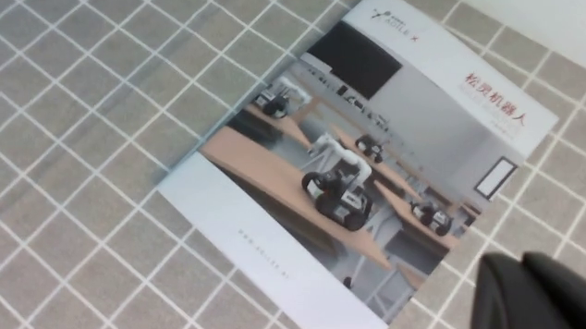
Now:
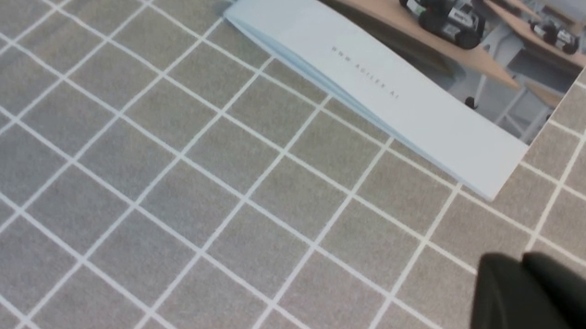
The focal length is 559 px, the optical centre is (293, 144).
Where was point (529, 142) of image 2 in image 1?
[389, 322]
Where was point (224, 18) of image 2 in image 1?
[157, 189]
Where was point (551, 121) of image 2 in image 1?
[413, 300]
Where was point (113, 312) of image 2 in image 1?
out of view
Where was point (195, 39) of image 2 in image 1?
[132, 208]
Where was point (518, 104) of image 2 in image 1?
[386, 285]
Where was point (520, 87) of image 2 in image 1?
[392, 268]
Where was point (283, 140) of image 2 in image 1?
[192, 310]
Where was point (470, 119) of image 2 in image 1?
[344, 299]
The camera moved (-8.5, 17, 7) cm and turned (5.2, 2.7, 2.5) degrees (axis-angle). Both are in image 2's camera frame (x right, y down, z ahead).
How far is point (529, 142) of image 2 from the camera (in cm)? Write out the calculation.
Match in image 1: (389, 322)
Lens distortion: small
With the camera's turn undone = (389, 322) rotated by (-5.2, -2.7, -2.5) degrees = (374, 374)
Shift in y = 374 - 142 = 232 px
Pixels from centre = 374 - 144 = 230 px
Depth = (focal length * move down - pixels from centre * move ahead) / shift = (559 * 17 - 230 * 7) / 232 = (9503 - 1610) / 232 = 7893 / 232 = 34.0 cm
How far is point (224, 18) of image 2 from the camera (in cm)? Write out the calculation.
Match in image 1: (157, 189)
Lens distortion: small
With the camera's turn undone = (157, 189) rotated by (-5.2, -2.7, -2.5) degrees = (130, 248)
Shift in y = 248 - 18 = 230 px
Pixels from centre = 248 - 144 = 104 px
Depth = (focal length * move down - pixels from centre * move ahead) / shift = (559 * 17 - 104 * 7) / 230 = (9503 - 728) / 230 = 8775 / 230 = 38.2 cm
